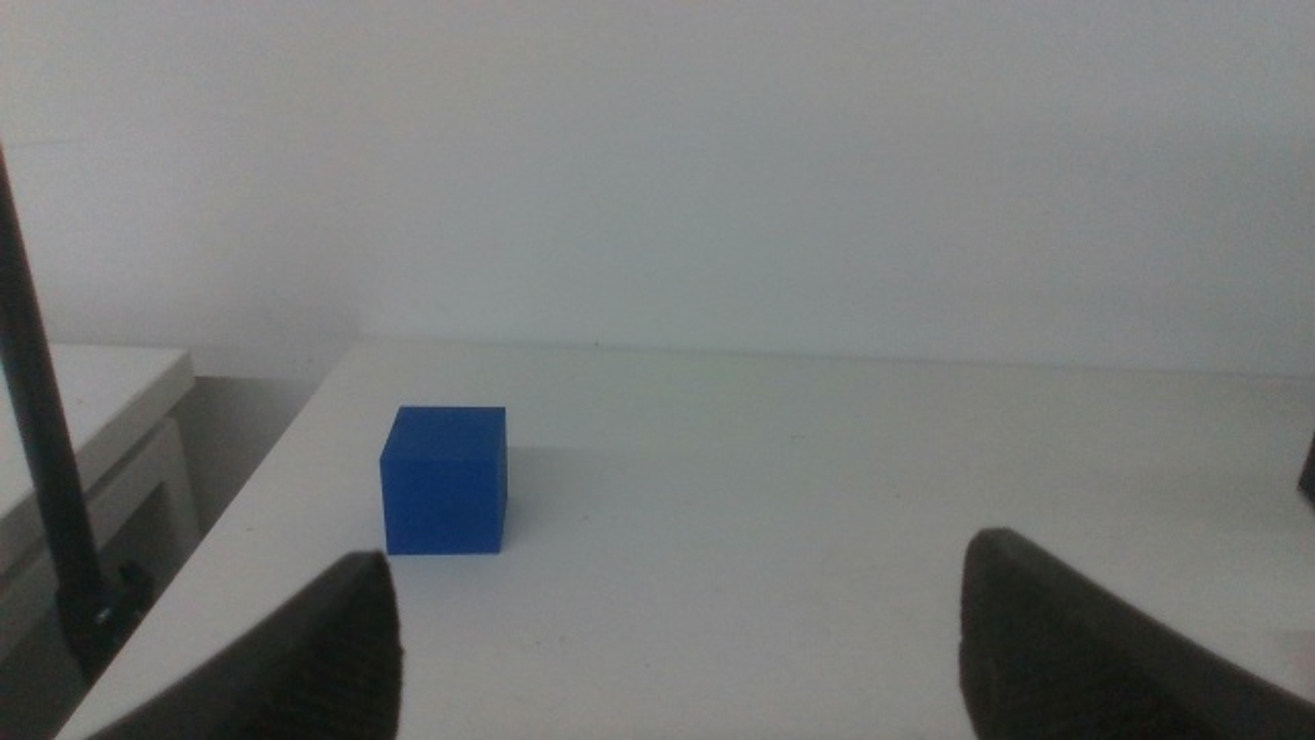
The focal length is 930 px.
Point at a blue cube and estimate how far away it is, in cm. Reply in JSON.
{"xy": [442, 479], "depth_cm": 41.7}
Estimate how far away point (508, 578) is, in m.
0.429
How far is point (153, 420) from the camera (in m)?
0.604
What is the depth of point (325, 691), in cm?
9.6
